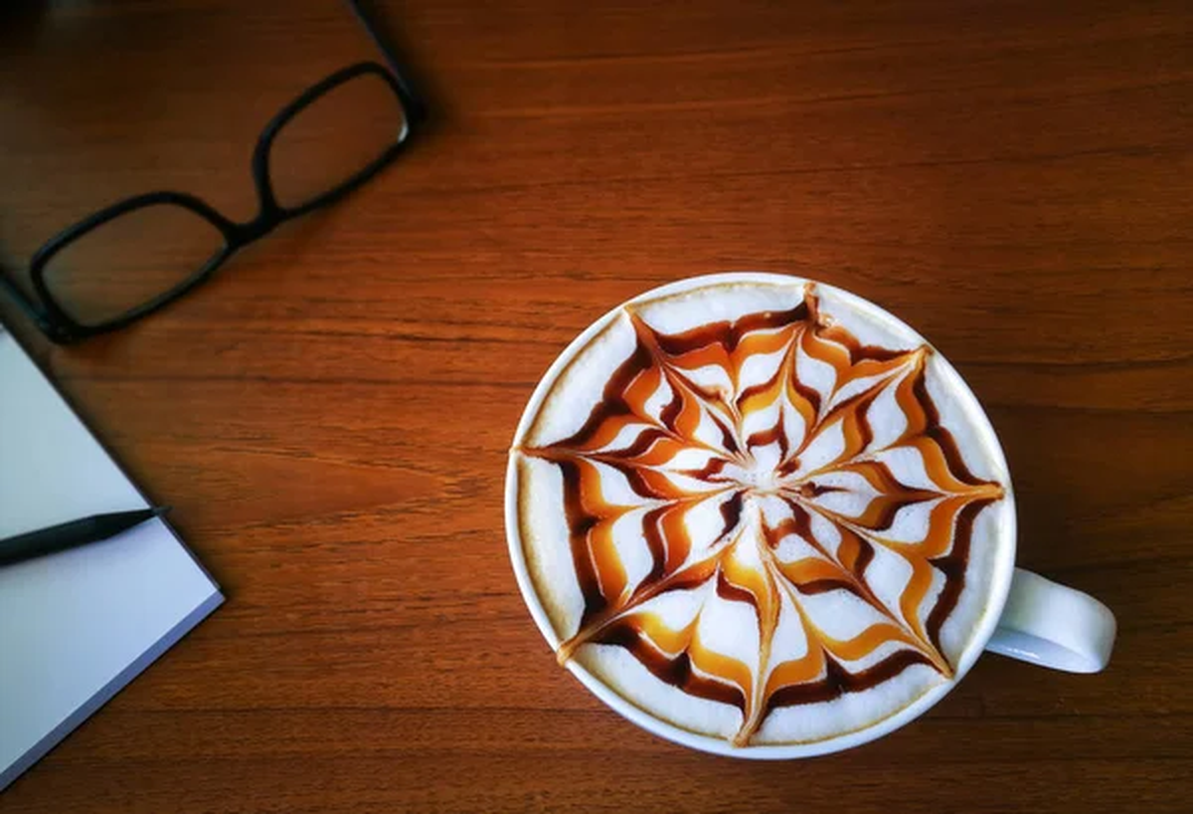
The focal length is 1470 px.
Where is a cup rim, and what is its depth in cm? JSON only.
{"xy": [712, 741], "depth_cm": 31.5}
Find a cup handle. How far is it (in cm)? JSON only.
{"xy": [1052, 625], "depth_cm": 32.3}
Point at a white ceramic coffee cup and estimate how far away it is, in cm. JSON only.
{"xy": [1013, 590], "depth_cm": 32.6}
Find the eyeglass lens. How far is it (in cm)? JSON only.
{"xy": [130, 261], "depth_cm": 41.5}
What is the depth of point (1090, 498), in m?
0.370
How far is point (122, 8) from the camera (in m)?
0.451
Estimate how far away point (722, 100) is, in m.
0.425
